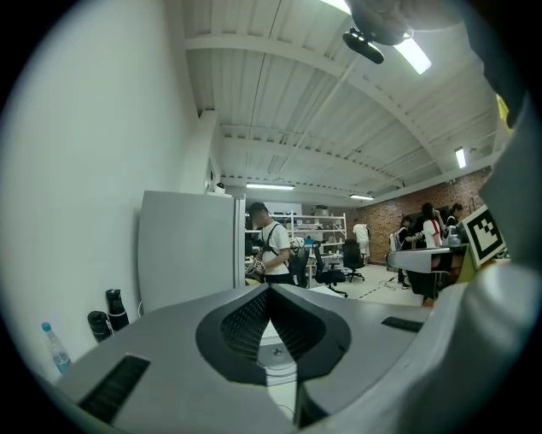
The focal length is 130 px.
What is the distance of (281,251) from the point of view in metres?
1.295

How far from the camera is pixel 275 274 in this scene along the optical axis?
4.273 feet

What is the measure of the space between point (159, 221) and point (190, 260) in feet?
0.802

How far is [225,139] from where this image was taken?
197.3 centimetres

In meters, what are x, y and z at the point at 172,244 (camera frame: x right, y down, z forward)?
(-0.471, 0.134, 0.526)

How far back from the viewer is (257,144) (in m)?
2.088

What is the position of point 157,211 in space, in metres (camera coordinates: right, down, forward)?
(-0.556, -0.027, 0.514)

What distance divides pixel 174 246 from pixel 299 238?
166.4 cm

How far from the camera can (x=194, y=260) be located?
557 mm

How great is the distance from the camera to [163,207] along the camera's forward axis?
0.528m

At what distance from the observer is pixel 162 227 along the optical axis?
516mm

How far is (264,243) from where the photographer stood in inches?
56.03

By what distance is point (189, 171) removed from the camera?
3.879 ft

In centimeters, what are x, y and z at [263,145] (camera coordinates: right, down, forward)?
(-13.9, -126.8, 211.3)

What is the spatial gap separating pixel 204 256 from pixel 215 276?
4.45 inches
